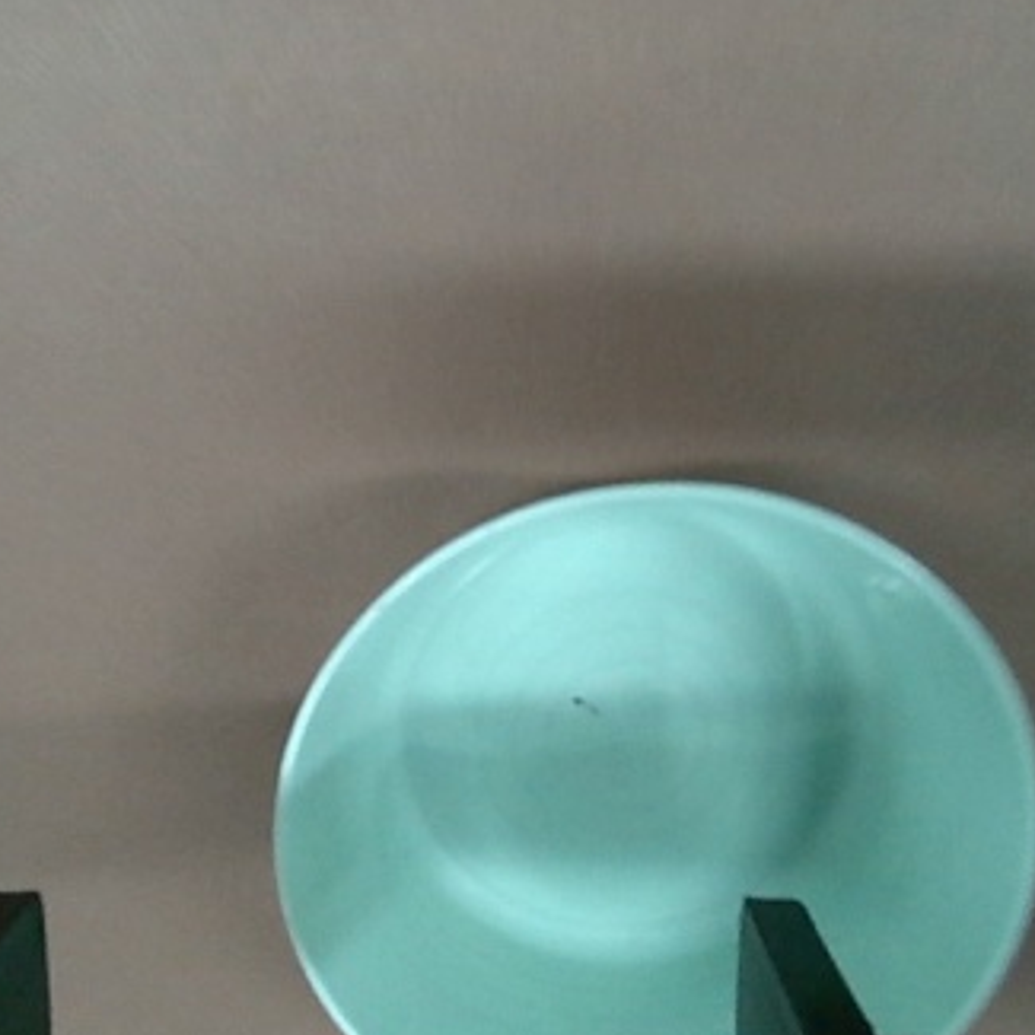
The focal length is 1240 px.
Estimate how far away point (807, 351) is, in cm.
21.6
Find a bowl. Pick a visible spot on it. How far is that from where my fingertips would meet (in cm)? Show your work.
Where the fingertips would meet: pixel (391, 977), depth ≈ 16.4 cm
Bowl: pixel (644, 705), depth ≈ 23.6 cm
Ahead = object depth - fingertip depth = 23.6 - 16.4 = 7.2 cm
Right of the fingertips ≈ 4.4 cm
Down from the fingertips ≈ -2.5 cm
Total distance = √(ahead² + right² + down²) = √(7.2² + 4.4² + (-2.5)²) = 8.8 cm
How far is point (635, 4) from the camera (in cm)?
20.1
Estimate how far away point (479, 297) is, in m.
0.21
